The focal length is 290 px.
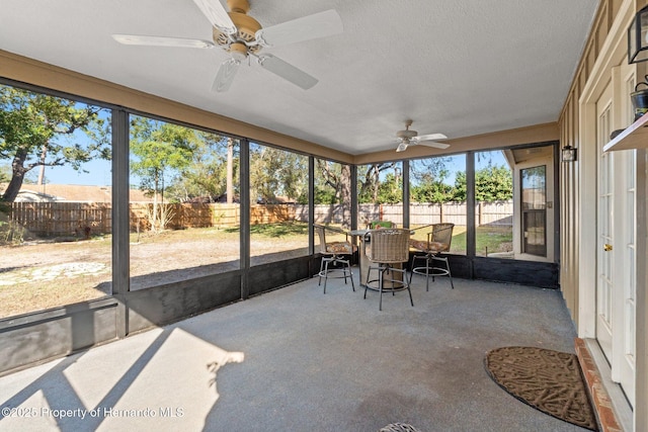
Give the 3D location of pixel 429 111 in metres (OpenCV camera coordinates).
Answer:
(1.32, -1.30, 3.66)

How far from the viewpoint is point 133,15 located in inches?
72.8

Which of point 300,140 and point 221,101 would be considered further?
point 300,140

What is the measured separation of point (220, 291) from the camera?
377 centimetres

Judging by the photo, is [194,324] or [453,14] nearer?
[453,14]

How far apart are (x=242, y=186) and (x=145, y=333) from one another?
2094mm

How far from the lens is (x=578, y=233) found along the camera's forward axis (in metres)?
2.57

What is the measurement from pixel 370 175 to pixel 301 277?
272 centimetres

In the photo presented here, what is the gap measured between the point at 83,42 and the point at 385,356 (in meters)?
3.29

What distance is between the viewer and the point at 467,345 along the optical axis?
2572 mm

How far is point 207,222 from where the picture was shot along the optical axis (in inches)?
150

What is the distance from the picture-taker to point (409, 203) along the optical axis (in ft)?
19.0

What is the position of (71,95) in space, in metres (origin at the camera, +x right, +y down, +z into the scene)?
(-2.26, -1.08, 2.64)

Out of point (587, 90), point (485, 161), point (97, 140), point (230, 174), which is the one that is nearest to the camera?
point (587, 90)

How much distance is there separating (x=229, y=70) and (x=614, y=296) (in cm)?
289

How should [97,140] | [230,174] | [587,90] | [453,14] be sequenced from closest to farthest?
[453,14] < [587,90] < [97,140] < [230,174]

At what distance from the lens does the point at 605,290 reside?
7.23ft

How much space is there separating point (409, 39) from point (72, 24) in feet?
7.46

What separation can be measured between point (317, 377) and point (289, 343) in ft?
1.98

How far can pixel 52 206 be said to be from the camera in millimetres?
2613

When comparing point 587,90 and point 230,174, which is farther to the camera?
point 230,174

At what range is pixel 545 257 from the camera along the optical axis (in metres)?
4.62

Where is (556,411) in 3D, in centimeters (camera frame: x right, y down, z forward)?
(136, 114, 172)
